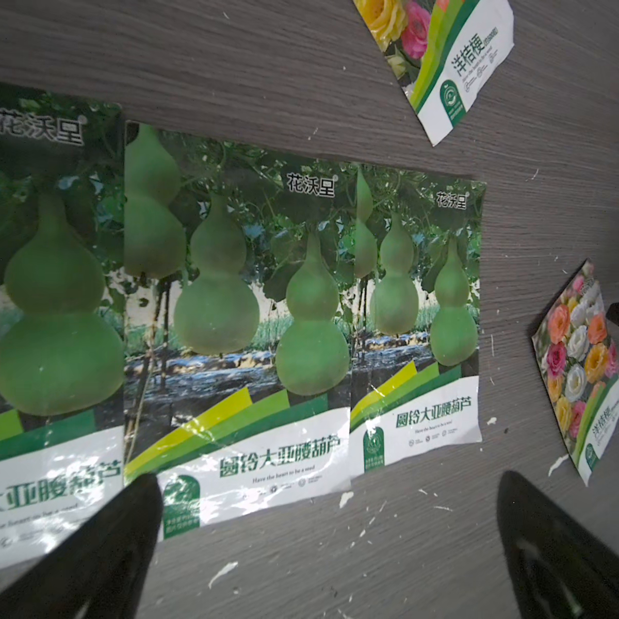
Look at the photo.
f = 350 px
**What is the Euclidean distance from the gripper fingertips to the bloom seed packet located at [572, 340]?**
31.9 cm

**What is the Euclidean distance from the gripper fingertips to the gourd seed packet located at [418, 233]?**
16.8 cm

